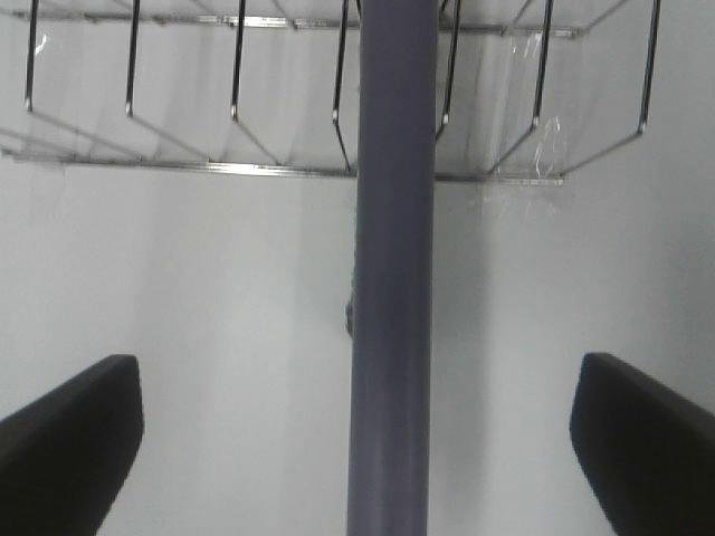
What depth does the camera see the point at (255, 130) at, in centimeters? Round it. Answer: 30 cm from the camera.
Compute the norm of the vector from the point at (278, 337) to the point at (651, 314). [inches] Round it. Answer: roughly 8 in
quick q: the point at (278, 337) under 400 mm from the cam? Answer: yes
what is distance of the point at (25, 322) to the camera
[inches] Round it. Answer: Roughly 12 in from the viewpoint.
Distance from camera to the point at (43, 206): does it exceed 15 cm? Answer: yes
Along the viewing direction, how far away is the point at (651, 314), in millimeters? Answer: The point at (651, 314) sits about 291 mm away.
